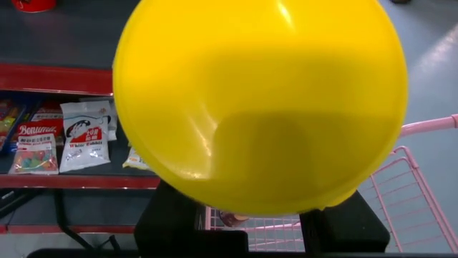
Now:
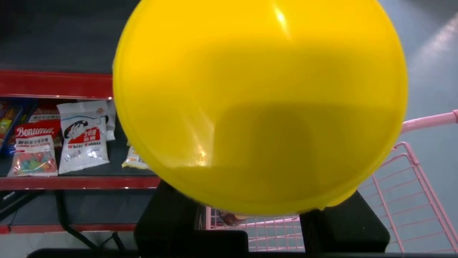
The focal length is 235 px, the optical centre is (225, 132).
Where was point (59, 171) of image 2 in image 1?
[59, 170]
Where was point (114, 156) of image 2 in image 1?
[114, 156]
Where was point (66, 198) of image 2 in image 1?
[65, 198]
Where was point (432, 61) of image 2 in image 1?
[431, 71]
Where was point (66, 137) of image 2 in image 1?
[68, 136]
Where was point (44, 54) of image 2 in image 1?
[52, 50]
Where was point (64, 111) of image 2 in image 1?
[67, 110]
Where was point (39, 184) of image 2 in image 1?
[39, 182]
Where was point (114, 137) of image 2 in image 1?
[115, 138]
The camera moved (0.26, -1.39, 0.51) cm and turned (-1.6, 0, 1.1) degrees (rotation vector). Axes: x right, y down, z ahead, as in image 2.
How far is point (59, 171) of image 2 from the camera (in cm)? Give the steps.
In image 1: (59, 170)
Lens distortion: small
Corrected for the turn = (59, 170) rotated by (1.6, 0, -1.1) degrees = (60, 166)
Parallax in y = 166 - 171 = -5 px, too small to triangulate
Depth by eye: about 67.8 cm
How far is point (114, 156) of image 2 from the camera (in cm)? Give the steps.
In image 1: (114, 156)
Lens distortion: small
Corrected for the turn = (114, 156) rotated by (1.6, 0, -1.1) degrees = (115, 152)
Parallax in y = 152 - 156 = -4 px, too small to triangulate
Depth by eye: about 71.2 cm
